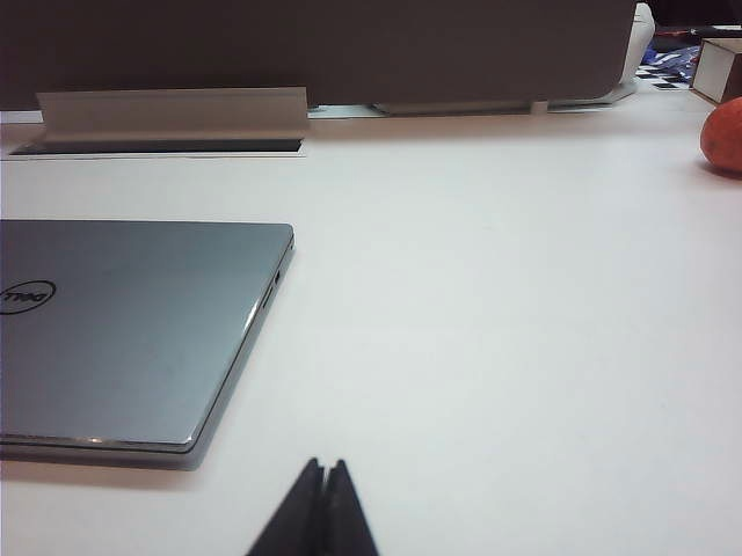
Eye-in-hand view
From the tips of the fingers, how far forward along the approach axis is the laptop located at (132, 319)? -> Moving straight along its axis, the tool tip reaches the level of the laptop located at (132, 319) after 20.6 cm.
In order to align with the laptop located at (132, 319), should the arm translate left or right? -> To center on the laptop located at (132, 319), the arm must translate left.
